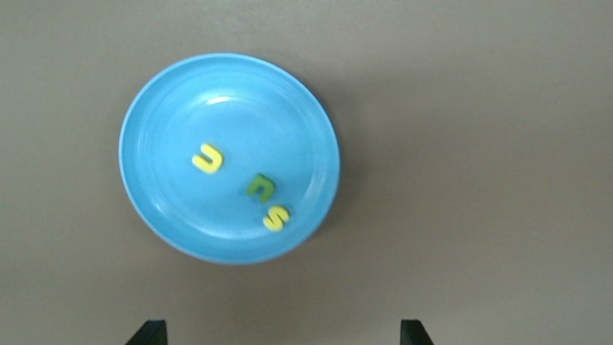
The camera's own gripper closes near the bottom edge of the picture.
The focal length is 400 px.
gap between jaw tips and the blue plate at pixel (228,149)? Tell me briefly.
Around 234 millimetres to the blue plate at pixel (228,149).

